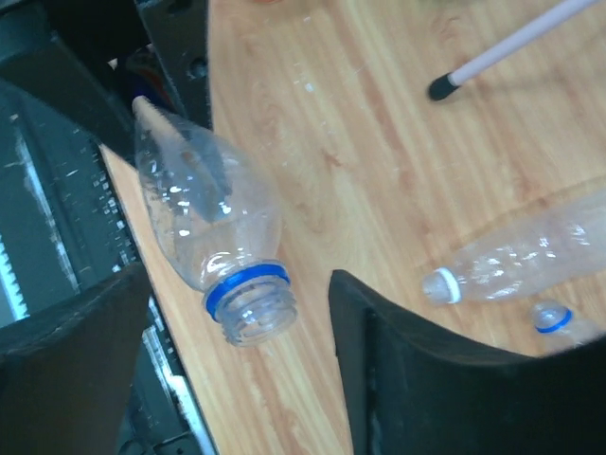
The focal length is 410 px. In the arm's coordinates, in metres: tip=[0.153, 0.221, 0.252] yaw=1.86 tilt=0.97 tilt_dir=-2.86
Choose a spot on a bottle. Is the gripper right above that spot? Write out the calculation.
Bottle: at (593, 232)
Going straight down, the gripper lands at: (237, 274)
Error right in the image ≈ 0.281 m
Error up in the image ≈ 0.027 m
Image right, in the arm's axes = (cos(yaw), sin(yaw)) = (cos(1.86), sin(1.86)) = (-0.285, 0.958)
Image up, in the arm's axes = (-sin(yaw), cos(yaw)) = (-0.958, -0.285)
Move = error right × image right + error up × image up = 0.281 × (-0.285, 0.958) + 0.027 × (-0.958, -0.285) = (-0.106, 0.262) m
Target = tip + move = (0.153, 0.221) + (-0.106, 0.262) = (0.047, 0.483) m
Length of the move = √((-0.106)² + 0.262²) = 0.283 m
Lined up (within 0.02 m)? 0.283 ≥ 0.02, so no
